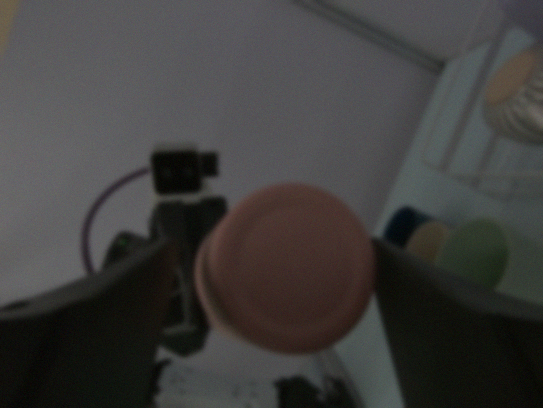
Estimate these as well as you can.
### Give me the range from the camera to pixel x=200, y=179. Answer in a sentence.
The range from the camera to pixel x=200, y=179 is 30.1 cm.

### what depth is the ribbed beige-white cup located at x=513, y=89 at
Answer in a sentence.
The ribbed beige-white cup located at x=513, y=89 has a depth from the camera of 32.9 cm.

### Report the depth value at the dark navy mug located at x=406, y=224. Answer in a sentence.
The distance between the lens and the dark navy mug located at x=406, y=224 is 54.4 cm.

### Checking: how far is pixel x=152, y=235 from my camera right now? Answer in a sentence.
The z-distance from the camera to pixel x=152, y=235 is 27.6 cm.

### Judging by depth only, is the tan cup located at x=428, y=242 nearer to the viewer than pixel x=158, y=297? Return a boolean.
false

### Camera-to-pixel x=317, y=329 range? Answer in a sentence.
Along the camera's viewing axis, pixel x=317, y=329 is 11.0 cm out.

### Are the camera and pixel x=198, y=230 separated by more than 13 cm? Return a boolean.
true

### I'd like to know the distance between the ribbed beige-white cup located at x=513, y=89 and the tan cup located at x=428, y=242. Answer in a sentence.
The 3D distance between the ribbed beige-white cup located at x=513, y=89 and the tan cup located at x=428, y=242 comes to 19.7 cm.

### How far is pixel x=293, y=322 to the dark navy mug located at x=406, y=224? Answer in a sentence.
Measured in 3D, the distance from pixel x=293, y=322 to the dark navy mug located at x=406, y=224 is 48.3 cm.

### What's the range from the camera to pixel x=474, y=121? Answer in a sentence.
Pixel x=474, y=121 sits 57.1 cm from the camera.

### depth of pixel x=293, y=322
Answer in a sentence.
Pixel x=293, y=322 has a depth from the camera of 10.9 cm.

